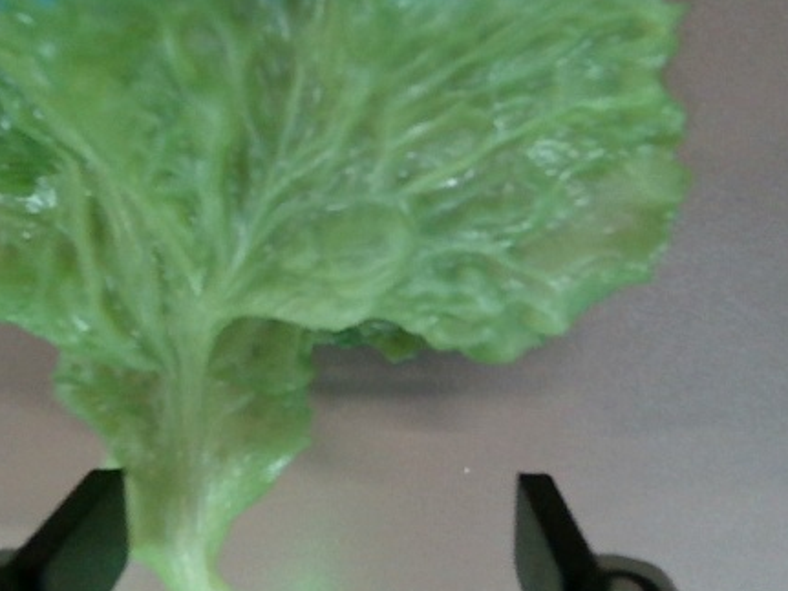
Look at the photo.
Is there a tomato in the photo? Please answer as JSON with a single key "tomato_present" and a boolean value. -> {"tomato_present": false}
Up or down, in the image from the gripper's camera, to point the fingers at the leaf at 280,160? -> up
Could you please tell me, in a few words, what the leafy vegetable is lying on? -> A plain greyish surface
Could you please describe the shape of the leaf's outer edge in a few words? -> Wavy and ruffled
